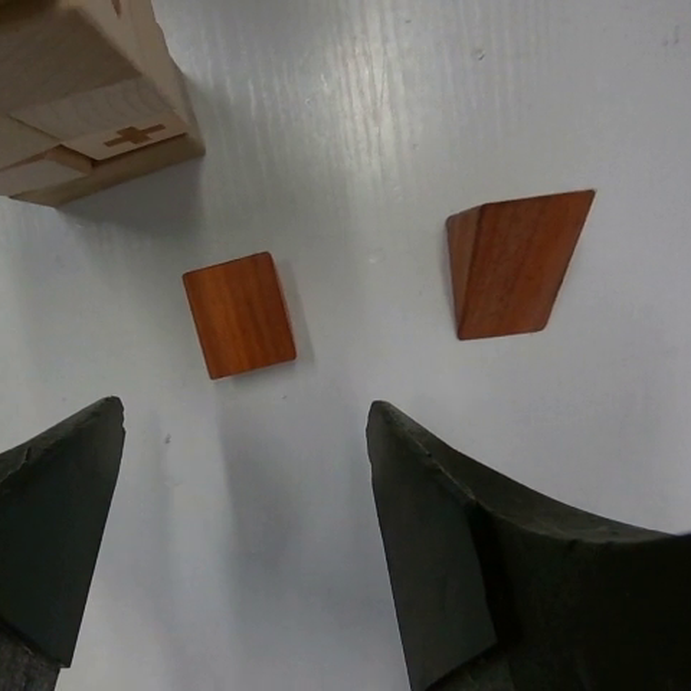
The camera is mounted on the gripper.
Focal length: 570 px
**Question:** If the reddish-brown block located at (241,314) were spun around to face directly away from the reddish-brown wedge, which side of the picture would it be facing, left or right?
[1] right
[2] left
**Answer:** [2]

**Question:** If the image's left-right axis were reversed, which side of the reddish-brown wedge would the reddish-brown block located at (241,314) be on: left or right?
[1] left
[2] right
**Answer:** [2]

